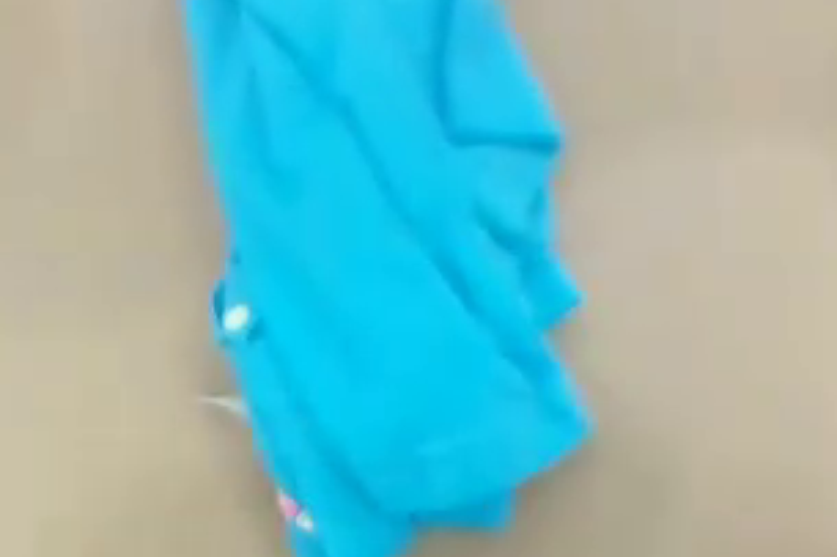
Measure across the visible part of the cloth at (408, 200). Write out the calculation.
True size ≈ 14.2 cm
Opposite edges: (225, 219), (548, 186)
Apparent size = √((548 - 225)² + (219 - 186)²) = 325 px
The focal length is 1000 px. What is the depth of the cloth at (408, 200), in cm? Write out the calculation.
Depth = focal length × true size / apparent size = 1000 × 14.2 / 325 = 43.7 cm
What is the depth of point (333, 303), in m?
0.407
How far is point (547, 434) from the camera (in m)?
0.430
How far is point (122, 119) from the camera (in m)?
0.453
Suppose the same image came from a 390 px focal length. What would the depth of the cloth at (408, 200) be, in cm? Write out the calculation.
Depth = focal length × true size / apparent size = 390 × 14.2 / 325 = 17.0 cm
